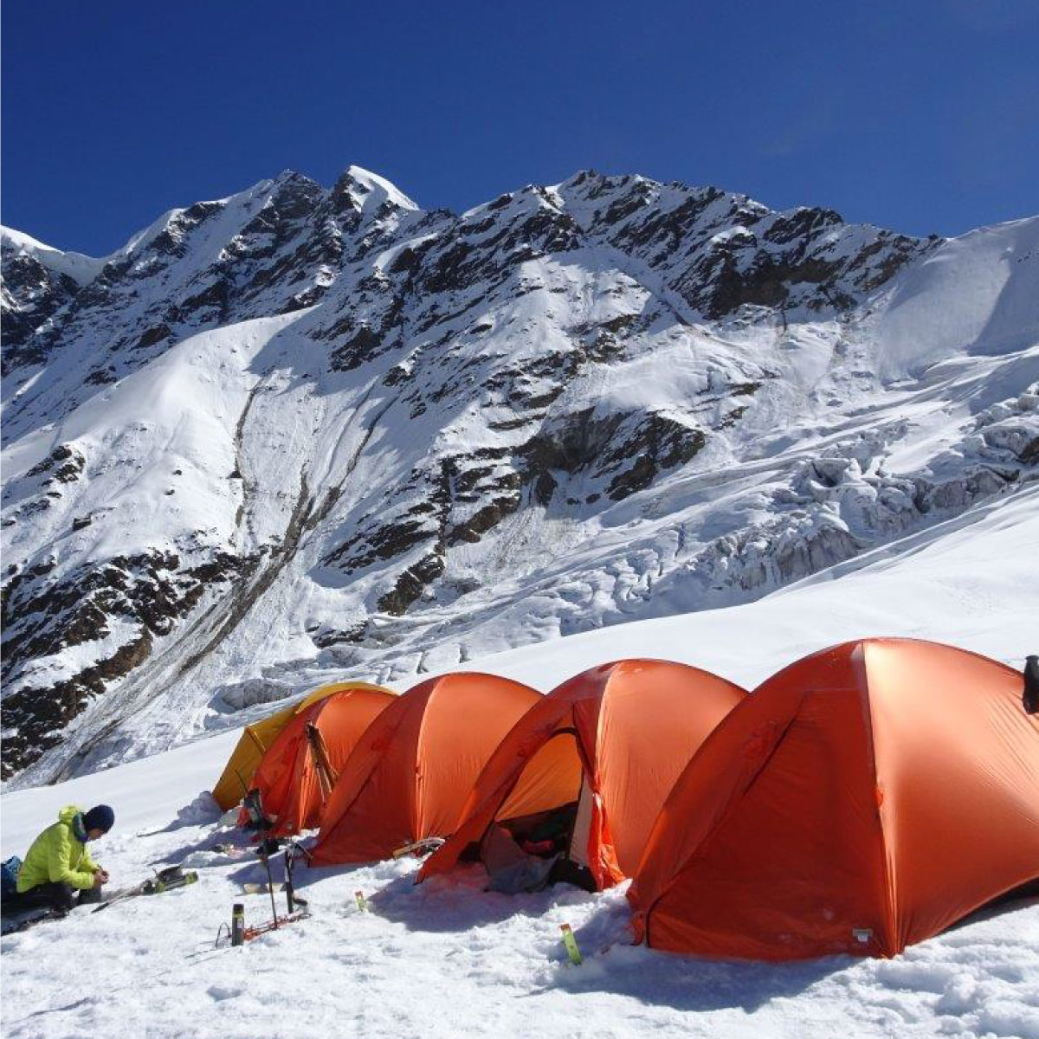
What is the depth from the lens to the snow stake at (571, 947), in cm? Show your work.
Opposite edges: (564, 924), (577, 965)
Physical size across the line of sight ≈ 29.3 cm
Size in pixels = √((577 − 564)² + (965 − 924)²) = 43 px
Focal length ≈ 860 px
Depth = focal length × physical size ÷ size in pixels = 860 × 29.3 ÷ 43 = 586.0 cm
